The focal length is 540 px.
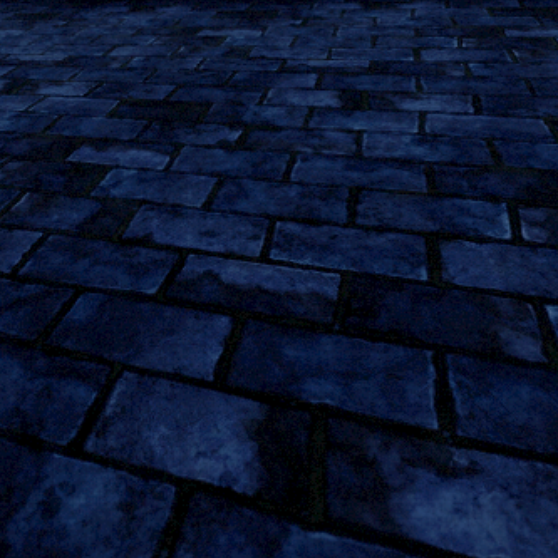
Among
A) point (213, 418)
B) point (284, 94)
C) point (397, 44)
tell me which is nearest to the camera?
point (213, 418)

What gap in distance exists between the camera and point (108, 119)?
6.23 ft

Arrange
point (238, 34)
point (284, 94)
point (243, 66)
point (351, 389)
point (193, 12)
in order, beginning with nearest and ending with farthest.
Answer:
1. point (351, 389)
2. point (284, 94)
3. point (243, 66)
4. point (238, 34)
5. point (193, 12)

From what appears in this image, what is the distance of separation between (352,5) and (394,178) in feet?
6.87

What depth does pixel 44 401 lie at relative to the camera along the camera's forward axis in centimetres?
94

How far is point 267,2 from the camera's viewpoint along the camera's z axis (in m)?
3.33

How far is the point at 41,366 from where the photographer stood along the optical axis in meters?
1.00

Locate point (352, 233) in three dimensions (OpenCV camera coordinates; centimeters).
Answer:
(17, -12, 136)

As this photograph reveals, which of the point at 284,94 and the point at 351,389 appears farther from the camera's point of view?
the point at 284,94

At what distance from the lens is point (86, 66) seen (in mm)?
2406

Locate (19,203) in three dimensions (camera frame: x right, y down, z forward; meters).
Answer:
(-0.76, -0.22, 1.44)

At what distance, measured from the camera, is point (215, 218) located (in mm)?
1401

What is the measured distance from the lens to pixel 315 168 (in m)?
1.62

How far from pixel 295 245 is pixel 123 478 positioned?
68 centimetres

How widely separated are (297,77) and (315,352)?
152 centimetres

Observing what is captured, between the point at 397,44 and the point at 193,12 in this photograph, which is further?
the point at 193,12

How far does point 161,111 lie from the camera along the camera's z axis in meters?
1.96

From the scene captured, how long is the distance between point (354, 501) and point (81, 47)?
105 inches

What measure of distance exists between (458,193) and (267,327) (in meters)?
0.72

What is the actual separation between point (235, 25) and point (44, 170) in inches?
70.0

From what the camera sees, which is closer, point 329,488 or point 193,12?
point 329,488

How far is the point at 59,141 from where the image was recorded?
5.76ft

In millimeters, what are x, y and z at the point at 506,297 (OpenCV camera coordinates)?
(445, 27, 1207)
